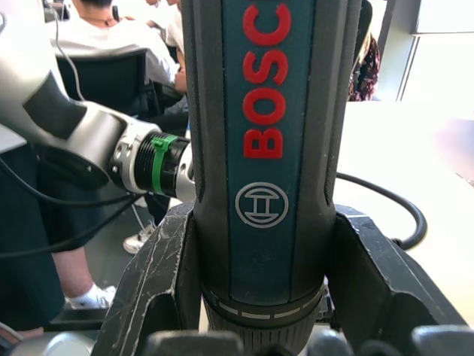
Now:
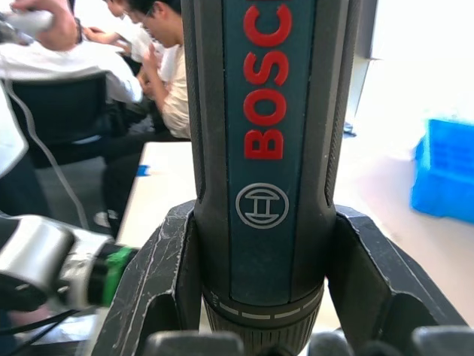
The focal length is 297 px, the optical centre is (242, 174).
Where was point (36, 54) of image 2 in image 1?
[80, 31]
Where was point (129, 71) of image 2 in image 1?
[166, 51]
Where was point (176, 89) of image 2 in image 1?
hidden
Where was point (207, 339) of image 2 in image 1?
on the gripper
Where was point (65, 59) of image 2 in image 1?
[106, 36]
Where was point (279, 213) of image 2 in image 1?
moved
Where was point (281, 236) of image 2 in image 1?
on the gripper
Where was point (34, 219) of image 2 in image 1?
[109, 126]
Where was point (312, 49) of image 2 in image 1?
on the gripper
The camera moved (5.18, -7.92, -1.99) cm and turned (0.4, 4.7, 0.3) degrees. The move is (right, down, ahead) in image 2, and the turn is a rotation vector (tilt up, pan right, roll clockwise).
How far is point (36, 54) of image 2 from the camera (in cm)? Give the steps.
In image 1: (80, 31)
Lens distortion: small
Without the rotation = (80, 31) rotated by (-0.4, -4.7, -0.3) degrees = (47, 27)
Shift in y = 27 - 54 = -27 px
Pixels from centre = 27 - 174 = -147 px
Depth = (focal length × move down - pixels from centre × move ahead) / shift = (297 × (-7.92) - (-147) × (-1.99)) / (-27) = (-2352.24 - 292.53) / (-27) = -2644.77 / (-27) = 98.0 cm
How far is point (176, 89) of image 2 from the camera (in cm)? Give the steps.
In image 1: hidden, so can't triangulate
Depth by eye ≈ 99.7 cm
